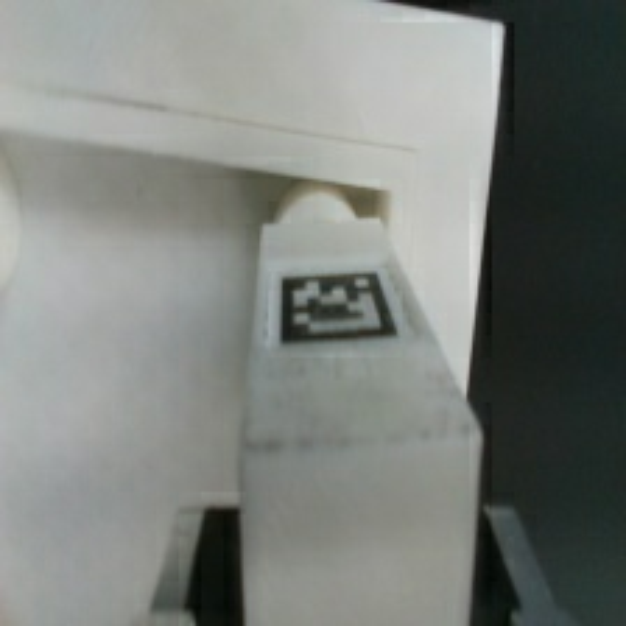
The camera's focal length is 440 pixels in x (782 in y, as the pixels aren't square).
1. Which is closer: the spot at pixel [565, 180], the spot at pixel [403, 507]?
The spot at pixel [403, 507] is nearer.
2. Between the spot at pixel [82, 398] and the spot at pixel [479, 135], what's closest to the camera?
the spot at pixel [479, 135]
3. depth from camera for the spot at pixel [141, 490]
0.17 meters or so.
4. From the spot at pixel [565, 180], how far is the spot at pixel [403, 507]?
Around 0.12 meters, point to point.
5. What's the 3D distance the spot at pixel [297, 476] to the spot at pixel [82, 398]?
I'd say 0.13 meters.
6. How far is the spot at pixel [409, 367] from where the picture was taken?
Close to 0.07 meters.
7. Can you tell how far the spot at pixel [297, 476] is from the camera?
Looks like 0.06 meters.
